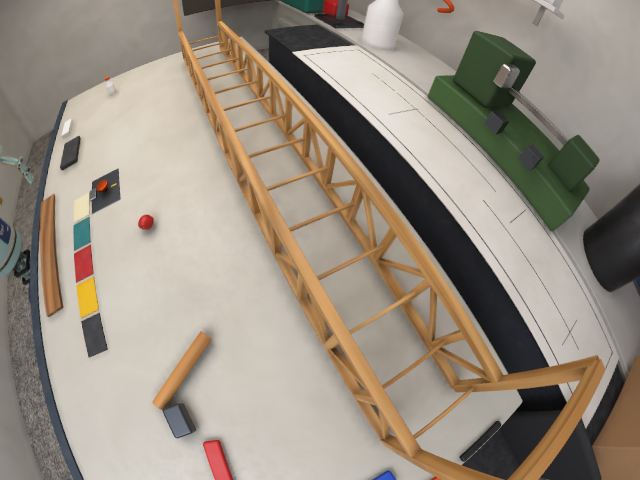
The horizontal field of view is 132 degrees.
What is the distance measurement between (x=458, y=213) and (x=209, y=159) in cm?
100.6

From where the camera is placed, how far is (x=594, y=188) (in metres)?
1.318

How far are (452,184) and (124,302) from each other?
1297 mm

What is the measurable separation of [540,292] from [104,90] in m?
2.674

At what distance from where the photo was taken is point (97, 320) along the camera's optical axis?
0.670 m

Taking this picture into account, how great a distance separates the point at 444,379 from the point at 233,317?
0.658 metres

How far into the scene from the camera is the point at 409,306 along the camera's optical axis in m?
0.770

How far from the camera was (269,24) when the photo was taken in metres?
2.954

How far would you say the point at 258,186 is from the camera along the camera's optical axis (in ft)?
2.209

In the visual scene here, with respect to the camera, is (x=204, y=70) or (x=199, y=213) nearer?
(x=199, y=213)

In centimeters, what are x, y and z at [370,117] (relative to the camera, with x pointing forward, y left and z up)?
(120.5, -23.7, 57.6)

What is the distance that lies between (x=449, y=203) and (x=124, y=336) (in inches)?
48.63

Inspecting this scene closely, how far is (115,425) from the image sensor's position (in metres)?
0.532

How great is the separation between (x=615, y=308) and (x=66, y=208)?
2724mm

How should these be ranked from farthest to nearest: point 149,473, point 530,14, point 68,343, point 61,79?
point 61,79 > point 530,14 > point 68,343 > point 149,473

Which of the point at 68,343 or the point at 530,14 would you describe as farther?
the point at 530,14

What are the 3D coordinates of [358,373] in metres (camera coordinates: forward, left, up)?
(0.494, -0.075, -0.259)

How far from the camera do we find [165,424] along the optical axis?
570 millimetres

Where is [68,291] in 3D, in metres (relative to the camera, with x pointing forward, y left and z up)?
(0.696, 0.904, -0.185)

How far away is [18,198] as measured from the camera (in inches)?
68.68

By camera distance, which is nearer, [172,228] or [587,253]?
[172,228]

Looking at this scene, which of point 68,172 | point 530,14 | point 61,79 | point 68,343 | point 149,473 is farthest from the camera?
point 61,79

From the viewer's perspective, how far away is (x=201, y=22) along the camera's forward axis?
2474mm
